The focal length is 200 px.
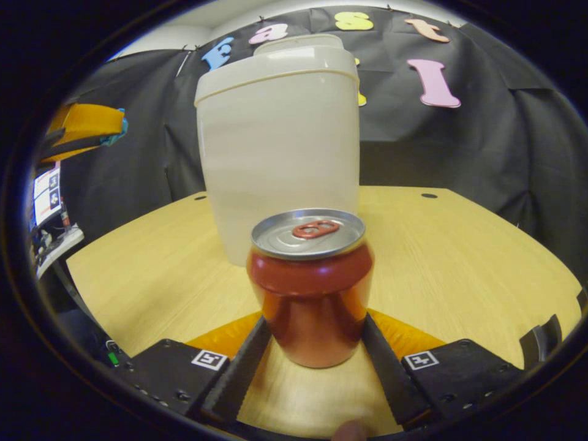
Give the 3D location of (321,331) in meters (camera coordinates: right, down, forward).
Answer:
(0.012, 0.064, 0.083)

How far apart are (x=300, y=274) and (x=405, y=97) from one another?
2.519ft

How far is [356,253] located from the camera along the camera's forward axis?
0.271 feet

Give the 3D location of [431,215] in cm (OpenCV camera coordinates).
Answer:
(29.7, -1.4, 34.6)

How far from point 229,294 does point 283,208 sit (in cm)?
12.8

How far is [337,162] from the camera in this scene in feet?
0.609

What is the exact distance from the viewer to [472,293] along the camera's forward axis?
127 millimetres

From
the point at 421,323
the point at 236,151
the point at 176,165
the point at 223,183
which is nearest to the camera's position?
the point at 421,323

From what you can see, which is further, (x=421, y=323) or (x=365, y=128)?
(x=365, y=128)

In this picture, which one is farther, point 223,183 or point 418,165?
point 418,165

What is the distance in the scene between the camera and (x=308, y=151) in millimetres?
180

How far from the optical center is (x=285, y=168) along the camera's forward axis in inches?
7.54

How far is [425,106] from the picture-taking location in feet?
1.484

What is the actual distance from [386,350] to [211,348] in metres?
0.097

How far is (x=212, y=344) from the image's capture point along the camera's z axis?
84 millimetres

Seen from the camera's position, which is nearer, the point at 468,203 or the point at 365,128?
the point at 468,203

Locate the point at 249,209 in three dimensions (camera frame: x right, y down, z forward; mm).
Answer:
(-51, -15, 221)

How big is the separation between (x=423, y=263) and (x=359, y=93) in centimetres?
69.2

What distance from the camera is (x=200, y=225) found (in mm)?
441

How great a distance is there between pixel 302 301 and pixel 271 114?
0.185 meters

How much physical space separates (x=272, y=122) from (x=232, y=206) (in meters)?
0.118

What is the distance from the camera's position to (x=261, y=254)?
87 mm

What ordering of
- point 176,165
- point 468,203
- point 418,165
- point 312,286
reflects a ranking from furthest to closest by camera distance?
point 176,165, point 418,165, point 468,203, point 312,286
